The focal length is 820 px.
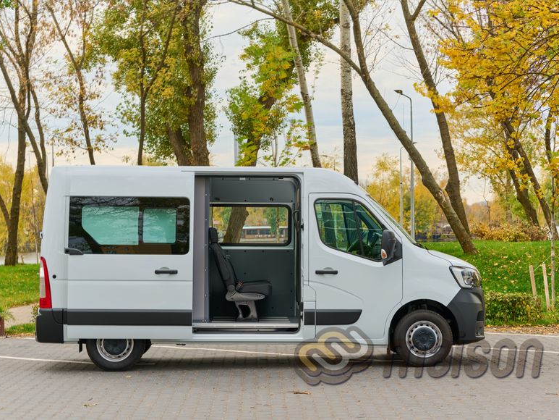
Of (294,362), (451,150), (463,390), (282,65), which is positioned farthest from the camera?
(451,150)

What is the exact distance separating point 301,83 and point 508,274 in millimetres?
7517

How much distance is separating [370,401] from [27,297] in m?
16.7

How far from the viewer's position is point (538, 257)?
78.0 feet

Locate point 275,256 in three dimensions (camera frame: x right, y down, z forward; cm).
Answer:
(-5, 67, 1171)

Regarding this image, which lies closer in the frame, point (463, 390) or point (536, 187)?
point (463, 390)

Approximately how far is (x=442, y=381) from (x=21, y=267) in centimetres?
2790

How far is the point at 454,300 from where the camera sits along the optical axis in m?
10.1

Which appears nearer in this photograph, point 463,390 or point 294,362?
point 463,390

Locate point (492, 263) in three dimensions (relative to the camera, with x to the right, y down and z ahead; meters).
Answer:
(5.98, 1.51, 23.04)

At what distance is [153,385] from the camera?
30.4ft

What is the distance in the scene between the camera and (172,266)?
1006 centimetres

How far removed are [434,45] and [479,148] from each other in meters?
19.8

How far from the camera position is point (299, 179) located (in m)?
10.3

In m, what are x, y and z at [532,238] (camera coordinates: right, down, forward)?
(9.77, 1.10, 31.64)

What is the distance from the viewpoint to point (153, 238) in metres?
10.2

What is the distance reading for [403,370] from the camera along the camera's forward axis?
33.4ft

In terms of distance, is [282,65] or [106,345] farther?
[282,65]

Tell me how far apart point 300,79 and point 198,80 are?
522 cm

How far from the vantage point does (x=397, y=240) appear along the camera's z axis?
10014mm

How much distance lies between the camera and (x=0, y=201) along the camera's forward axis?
123 feet

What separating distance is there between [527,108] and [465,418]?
33.6 feet

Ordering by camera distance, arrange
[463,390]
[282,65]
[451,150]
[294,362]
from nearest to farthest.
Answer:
[463,390], [294,362], [282,65], [451,150]
